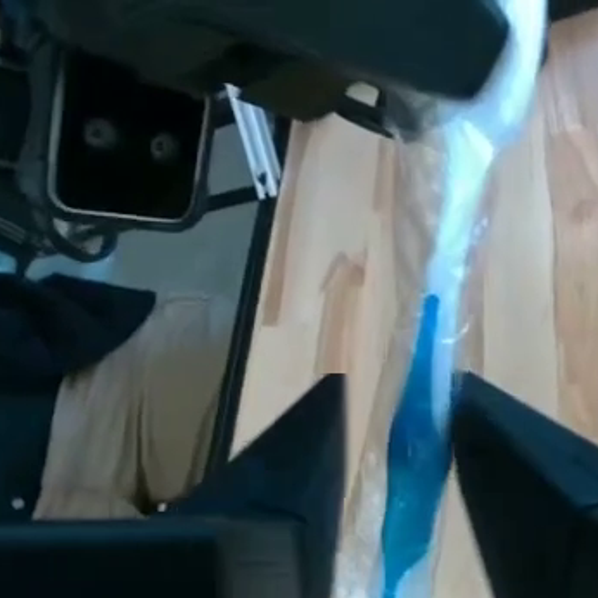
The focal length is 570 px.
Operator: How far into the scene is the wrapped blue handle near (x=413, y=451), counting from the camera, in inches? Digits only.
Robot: 3.7
